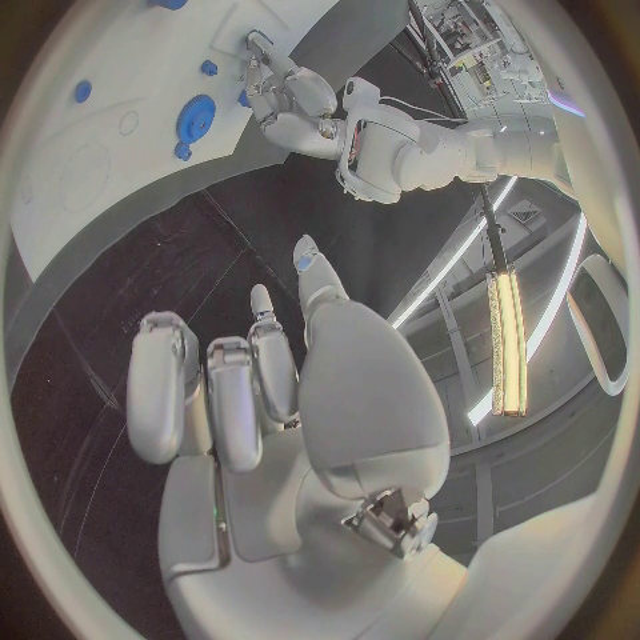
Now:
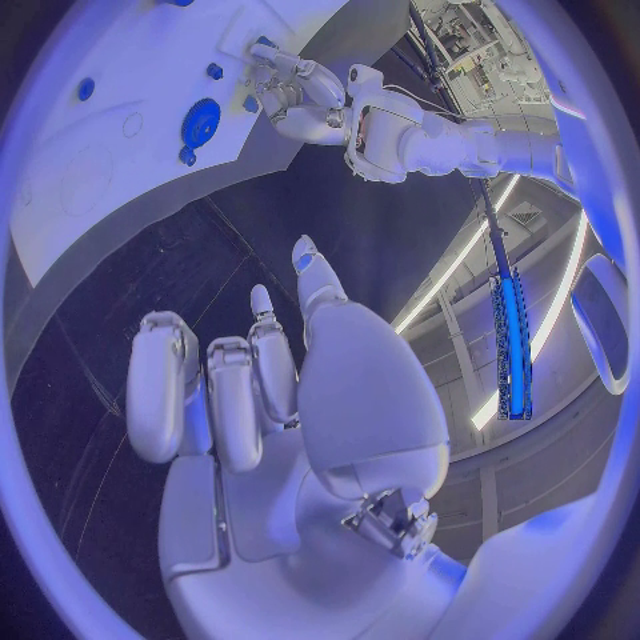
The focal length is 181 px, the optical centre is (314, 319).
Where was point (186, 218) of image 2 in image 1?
[183, 211]
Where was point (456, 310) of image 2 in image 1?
[454, 306]
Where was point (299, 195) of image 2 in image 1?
[296, 188]
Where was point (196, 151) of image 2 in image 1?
[191, 146]
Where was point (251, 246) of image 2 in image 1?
[248, 239]
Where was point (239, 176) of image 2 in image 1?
[235, 170]
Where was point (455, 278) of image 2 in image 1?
[453, 274]
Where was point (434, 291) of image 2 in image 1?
[431, 287]
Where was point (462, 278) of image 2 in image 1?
[460, 274]
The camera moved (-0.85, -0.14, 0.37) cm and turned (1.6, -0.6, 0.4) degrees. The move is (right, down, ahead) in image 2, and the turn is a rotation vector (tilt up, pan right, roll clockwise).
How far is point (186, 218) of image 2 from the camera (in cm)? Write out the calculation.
In image 1: (183, 211)
Lens distortion: too large to triangulate
Estimated depth ≈ 66.1 cm
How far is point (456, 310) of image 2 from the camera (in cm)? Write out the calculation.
In image 1: (454, 306)
Lens distortion: too large to triangulate
Estimated depth ≈ 240.1 cm
